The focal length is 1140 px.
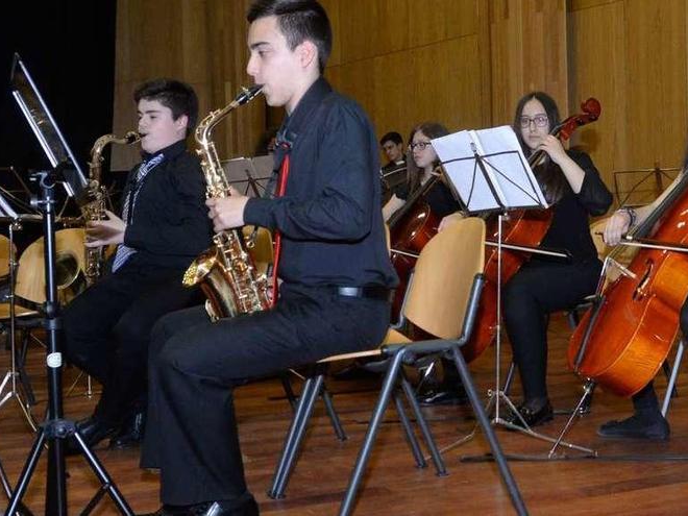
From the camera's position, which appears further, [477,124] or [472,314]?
[477,124]

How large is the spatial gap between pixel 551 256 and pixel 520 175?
729mm

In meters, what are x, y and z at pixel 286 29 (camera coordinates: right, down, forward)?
(-0.13, -0.53, 2.63)

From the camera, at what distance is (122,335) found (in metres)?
3.73

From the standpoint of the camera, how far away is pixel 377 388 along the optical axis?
502cm

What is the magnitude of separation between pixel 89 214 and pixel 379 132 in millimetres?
5704

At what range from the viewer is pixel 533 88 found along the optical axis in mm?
7829

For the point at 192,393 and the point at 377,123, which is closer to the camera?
the point at 192,393

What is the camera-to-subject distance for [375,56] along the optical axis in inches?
384

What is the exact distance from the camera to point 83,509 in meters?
2.82

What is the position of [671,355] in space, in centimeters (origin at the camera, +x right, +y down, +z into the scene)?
(167, 50, 579)

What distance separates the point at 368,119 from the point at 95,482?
148 centimetres

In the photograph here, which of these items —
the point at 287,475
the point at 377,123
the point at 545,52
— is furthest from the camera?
the point at 377,123

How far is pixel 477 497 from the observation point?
310 centimetres

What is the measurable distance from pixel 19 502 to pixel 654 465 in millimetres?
1864

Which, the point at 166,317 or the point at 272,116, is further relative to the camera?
the point at 272,116

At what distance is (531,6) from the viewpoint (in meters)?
7.84

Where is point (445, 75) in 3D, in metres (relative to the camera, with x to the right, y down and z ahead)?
(0.80, -1.43, 8.94)

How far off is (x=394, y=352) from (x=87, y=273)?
2629 mm

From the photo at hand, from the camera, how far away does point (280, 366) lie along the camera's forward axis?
2.54 metres

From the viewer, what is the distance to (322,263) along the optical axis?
8.48ft

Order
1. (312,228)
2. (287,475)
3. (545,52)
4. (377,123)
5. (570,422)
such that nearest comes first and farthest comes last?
(312,228) → (287,475) → (570,422) → (545,52) → (377,123)

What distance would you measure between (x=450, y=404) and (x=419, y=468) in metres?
1.11
